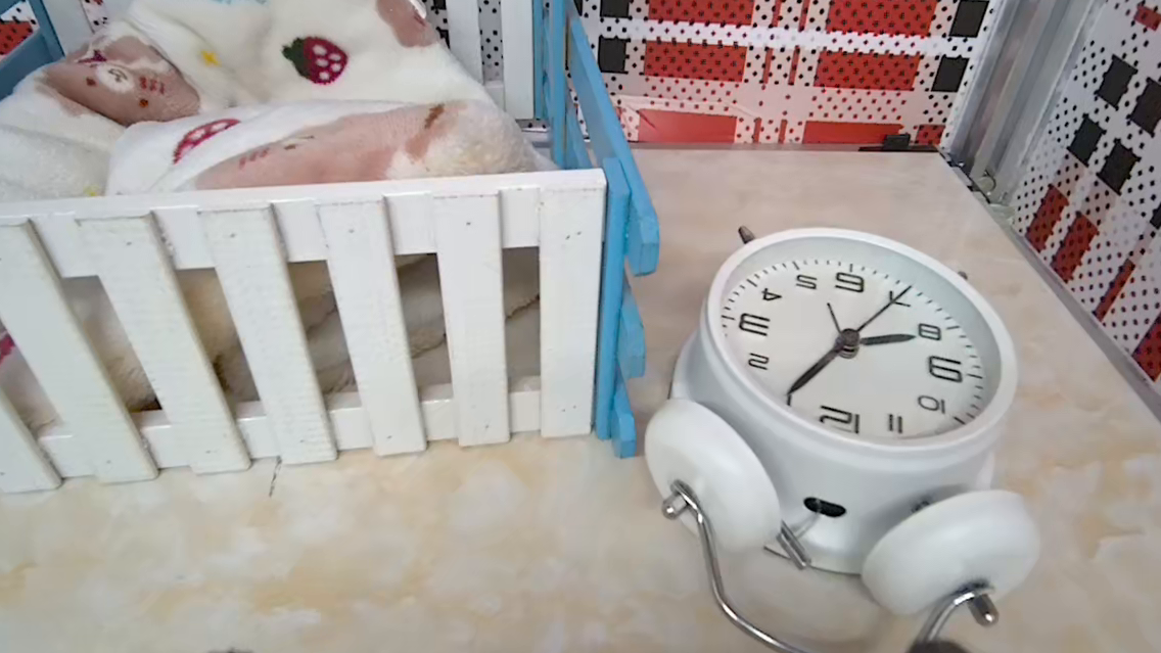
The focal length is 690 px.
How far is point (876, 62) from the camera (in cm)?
46.2
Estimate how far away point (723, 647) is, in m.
0.21
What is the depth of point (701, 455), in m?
0.20
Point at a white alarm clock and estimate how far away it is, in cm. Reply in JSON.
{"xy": [827, 429], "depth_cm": 20.4}
